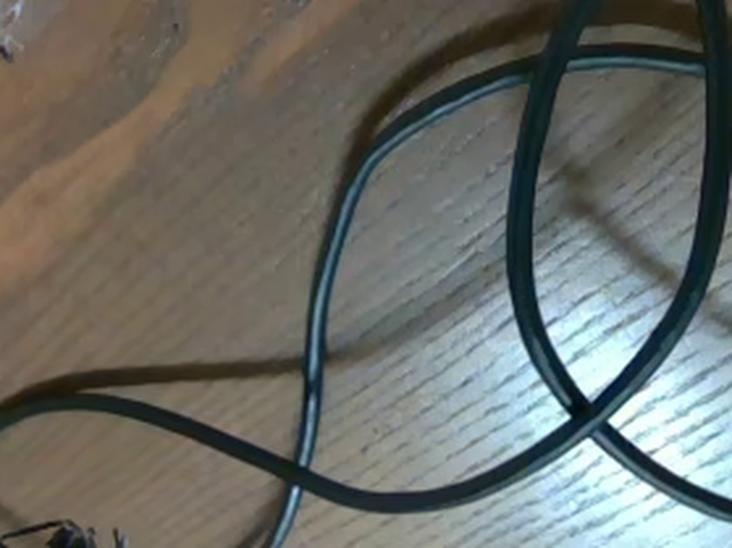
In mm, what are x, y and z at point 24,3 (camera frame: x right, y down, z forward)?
(-68, -55, 190)

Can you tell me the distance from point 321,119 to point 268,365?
6.3 centimetres

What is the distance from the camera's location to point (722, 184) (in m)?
0.162

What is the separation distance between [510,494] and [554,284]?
2.36 inches

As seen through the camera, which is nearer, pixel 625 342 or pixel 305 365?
pixel 625 342

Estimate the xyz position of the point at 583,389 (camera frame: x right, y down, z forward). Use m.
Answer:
(0.051, 0.027, 0.194)

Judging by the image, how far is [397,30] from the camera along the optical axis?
0.173 m

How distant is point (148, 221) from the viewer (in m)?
0.204

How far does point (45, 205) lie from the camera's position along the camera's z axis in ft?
0.685

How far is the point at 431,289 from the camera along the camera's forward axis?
194 millimetres

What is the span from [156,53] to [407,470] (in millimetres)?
112

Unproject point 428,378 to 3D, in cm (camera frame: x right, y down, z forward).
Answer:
(1.6, 2.5, 20.3)

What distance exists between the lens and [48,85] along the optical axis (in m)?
0.196

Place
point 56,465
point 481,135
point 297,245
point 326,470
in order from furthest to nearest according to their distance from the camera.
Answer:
point 56,465 > point 326,470 > point 297,245 > point 481,135

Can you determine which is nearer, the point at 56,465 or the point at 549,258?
the point at 549,258

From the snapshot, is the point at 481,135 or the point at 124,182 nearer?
the point at 481,135

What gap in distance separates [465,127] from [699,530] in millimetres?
117

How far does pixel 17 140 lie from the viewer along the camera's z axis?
0.669ft

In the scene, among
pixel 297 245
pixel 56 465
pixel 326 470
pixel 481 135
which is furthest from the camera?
pixel 56 465

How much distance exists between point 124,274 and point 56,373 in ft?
0.121

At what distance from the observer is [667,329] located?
6.69 inches

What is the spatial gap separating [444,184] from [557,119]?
0.028 m

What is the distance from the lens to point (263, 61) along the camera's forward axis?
0.182 metres
